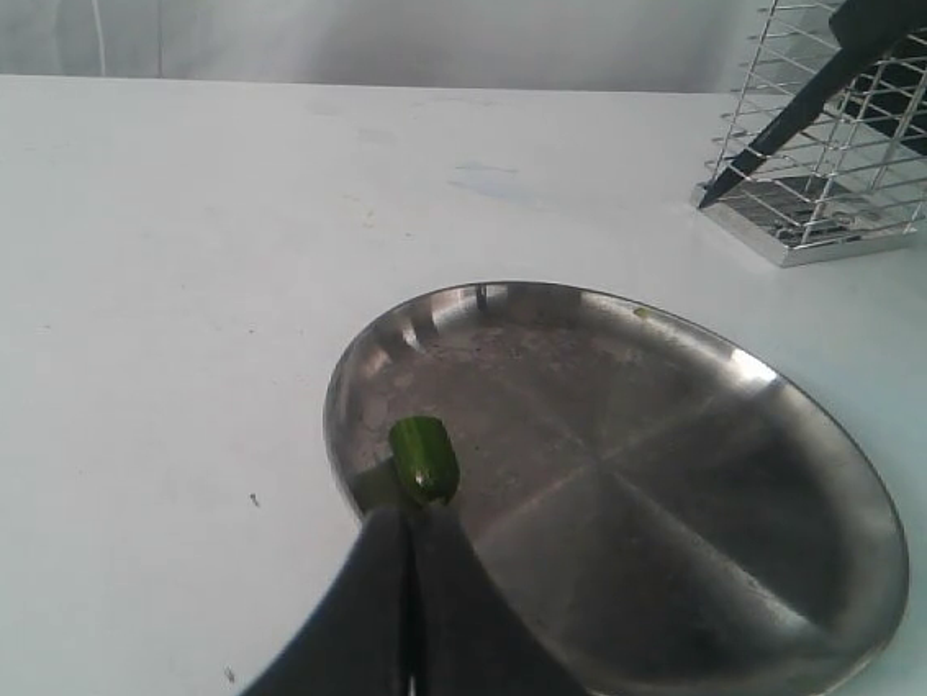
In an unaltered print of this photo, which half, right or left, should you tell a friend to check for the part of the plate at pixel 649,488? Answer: Right.
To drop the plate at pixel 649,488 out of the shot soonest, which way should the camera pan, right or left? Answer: Left.
